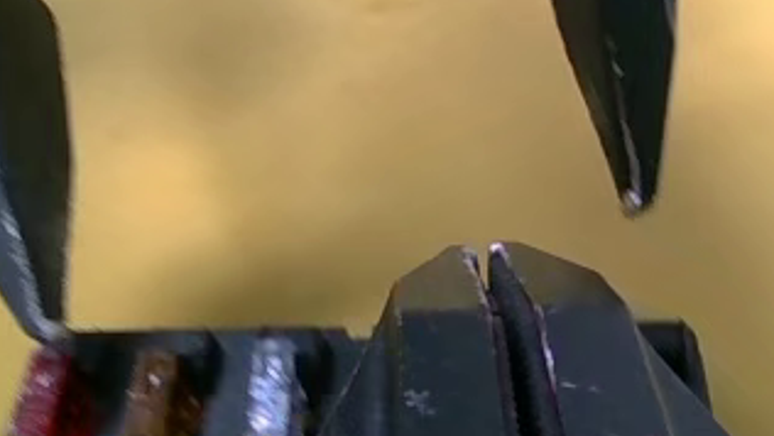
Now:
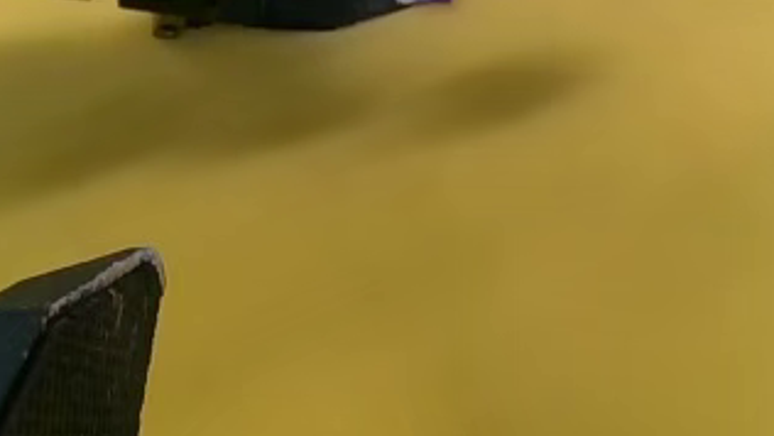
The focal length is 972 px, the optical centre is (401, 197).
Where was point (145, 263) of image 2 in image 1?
on the gripper
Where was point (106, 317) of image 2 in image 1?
on the gripper
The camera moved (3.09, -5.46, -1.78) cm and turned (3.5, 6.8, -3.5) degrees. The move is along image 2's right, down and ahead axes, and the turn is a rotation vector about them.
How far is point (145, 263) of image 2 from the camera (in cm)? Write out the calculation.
In image 1: it moves with the camera, so can't triangulate
Depth by eye ≈ 10.1 cm
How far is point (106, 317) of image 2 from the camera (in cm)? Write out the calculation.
In image 1: it moves with the camera, so can't triangulate
Depth by eye ≈ 8.6 cm
